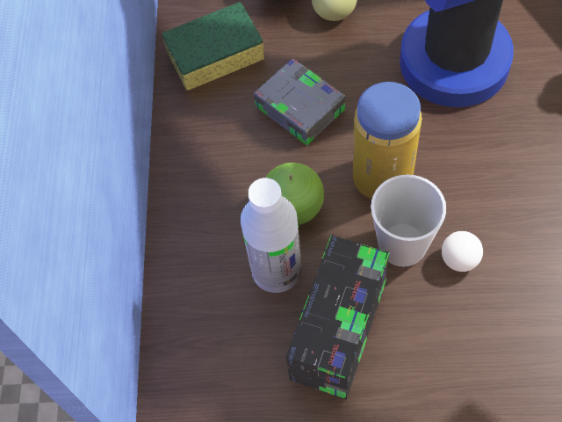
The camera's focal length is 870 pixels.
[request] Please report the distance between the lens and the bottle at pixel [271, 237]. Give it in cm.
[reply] 82.2 cm.
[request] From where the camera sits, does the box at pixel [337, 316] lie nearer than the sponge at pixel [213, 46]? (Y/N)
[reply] Y.
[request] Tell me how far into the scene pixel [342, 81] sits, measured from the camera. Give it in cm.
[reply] 105.7 cm.
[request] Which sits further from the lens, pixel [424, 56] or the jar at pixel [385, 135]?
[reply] Pixel [424, 56].
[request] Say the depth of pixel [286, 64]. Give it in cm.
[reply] 103.7 cm.
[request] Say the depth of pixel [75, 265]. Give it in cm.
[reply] 69.0 cm.
